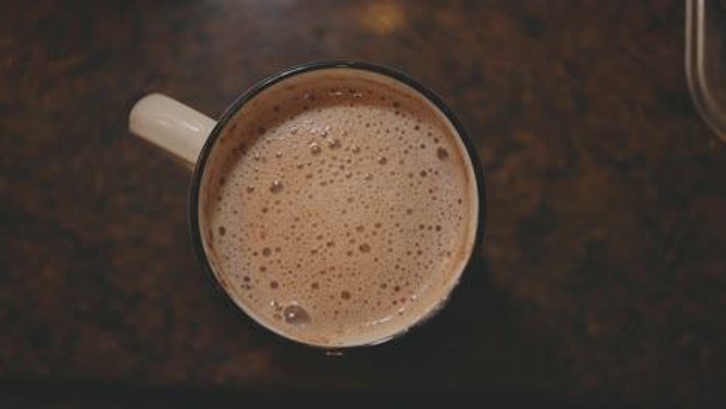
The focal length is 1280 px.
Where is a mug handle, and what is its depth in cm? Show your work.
Location: (171, 126)
Endpoints: (132, 109), (205, 141)
Apparent size = √((205 − 132)² + (141 − 109)²) = 80 px
Real size ≈ 2.3 cm
Depth = focal length × real size / apparent size = 1280 × 2.3 / 80 = 36.8 cm
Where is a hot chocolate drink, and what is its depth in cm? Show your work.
Location: (338, 208)
Endpoints: (239, 304), (438, 109)
Apparent size = √((438 − 239)² + (304 − 109)²) = 279 px
Real size ≈ 8.2 cm
Depth = focal length × real size / apparent size = 1280 × 8.2 / 279 = 37.6 cm
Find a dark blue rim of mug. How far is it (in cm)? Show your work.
Location: (287, 76)
Endpoints: (191, 185), (473, 144)
Apparent size = √((473 − 191)² + (185 − 144)²) = 285 px
Real size ≈ 8.0 cm
Depth = focal length × real size / apparent size = 1280 × 8.0 / 285 = 35.9 cm
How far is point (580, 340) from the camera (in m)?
0.408
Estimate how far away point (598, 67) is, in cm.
42.3
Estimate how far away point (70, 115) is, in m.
0.423
